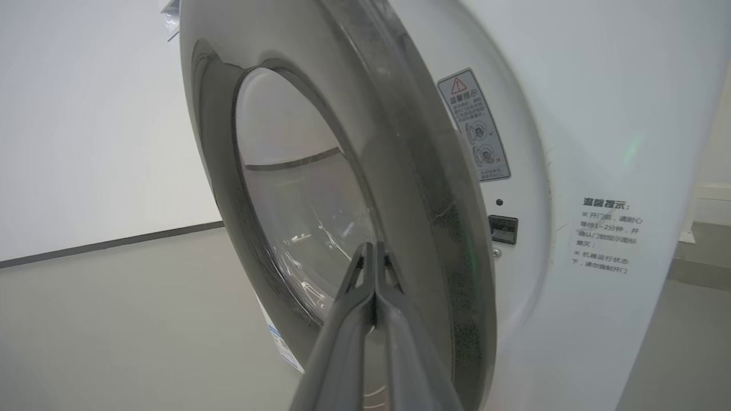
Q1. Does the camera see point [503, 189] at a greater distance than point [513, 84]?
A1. Yes

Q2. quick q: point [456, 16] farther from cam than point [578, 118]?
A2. Yes

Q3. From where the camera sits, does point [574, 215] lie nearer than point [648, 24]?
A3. No

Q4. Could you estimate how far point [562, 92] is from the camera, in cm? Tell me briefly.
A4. The image puts point [562, 92] at a depth of 15.4cm.

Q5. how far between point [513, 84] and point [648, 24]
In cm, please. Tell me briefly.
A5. The straight-line distance between point [513, 84] and point [648, 24] is 6.7cm.

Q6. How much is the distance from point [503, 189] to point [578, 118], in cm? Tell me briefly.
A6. Measured in 3D, the distance from point [503, 189] to point [578, 118] is 7.0cm.

